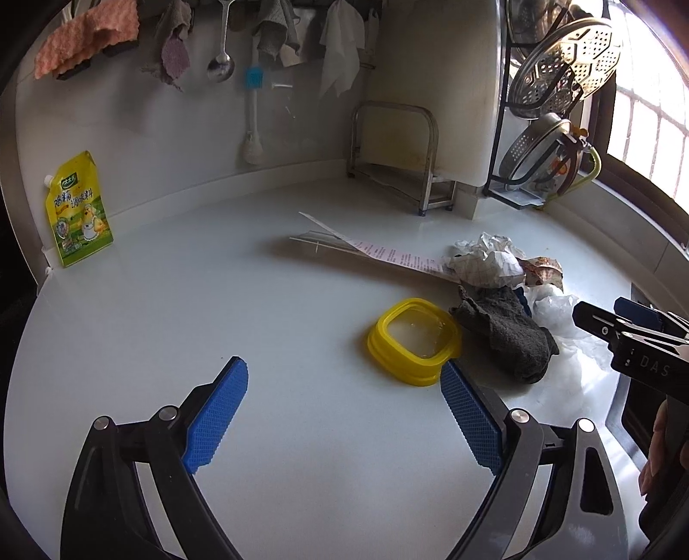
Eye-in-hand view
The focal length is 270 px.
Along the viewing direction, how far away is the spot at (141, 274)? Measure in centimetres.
Approximately 26.2 cm
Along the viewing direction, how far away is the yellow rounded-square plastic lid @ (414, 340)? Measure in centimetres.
Approximately 21.0 cm
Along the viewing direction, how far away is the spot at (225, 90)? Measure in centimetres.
Approximately 31.4 cm
